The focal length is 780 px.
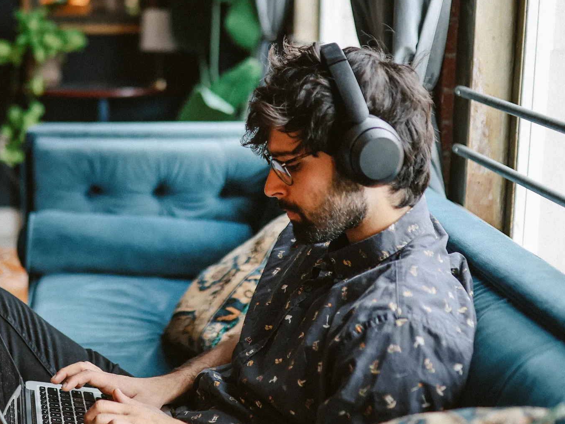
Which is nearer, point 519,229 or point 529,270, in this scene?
point 529,270

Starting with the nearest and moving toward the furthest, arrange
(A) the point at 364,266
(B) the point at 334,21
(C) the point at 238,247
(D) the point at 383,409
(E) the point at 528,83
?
1. (D) the point at 383,409
2. (A) the point at 364,266
3. (E) the point at 528,83
4. (C) the point at 238,247
5. (B) the point at 334,21

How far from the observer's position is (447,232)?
1486mm

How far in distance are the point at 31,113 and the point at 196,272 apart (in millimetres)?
2157

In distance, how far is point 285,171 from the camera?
3.95 ft

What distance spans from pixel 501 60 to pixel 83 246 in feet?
4.22

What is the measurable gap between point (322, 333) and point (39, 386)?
0.58m

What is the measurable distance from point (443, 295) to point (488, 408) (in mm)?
231

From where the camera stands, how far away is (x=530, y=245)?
185 cm

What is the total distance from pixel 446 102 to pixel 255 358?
0.90m

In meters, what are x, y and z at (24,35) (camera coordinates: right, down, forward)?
(-1.35, -0.93, 3.99)

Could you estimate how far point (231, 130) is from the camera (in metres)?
2.62

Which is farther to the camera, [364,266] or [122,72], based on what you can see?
[122,72]

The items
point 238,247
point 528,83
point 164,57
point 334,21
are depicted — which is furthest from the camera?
point 164,57

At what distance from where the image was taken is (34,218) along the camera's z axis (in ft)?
7.71

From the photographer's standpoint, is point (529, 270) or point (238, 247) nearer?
point (529, 270)

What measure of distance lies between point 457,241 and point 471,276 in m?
0.15

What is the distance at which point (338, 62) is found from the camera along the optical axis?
1.14 metres

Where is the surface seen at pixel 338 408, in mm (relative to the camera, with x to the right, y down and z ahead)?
(69, 246, 992)

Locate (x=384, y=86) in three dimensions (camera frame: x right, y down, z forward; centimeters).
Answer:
(15, -19, 119)

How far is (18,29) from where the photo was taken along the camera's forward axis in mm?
4154

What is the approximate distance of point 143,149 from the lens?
2492mm

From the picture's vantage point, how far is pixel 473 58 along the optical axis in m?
1.76
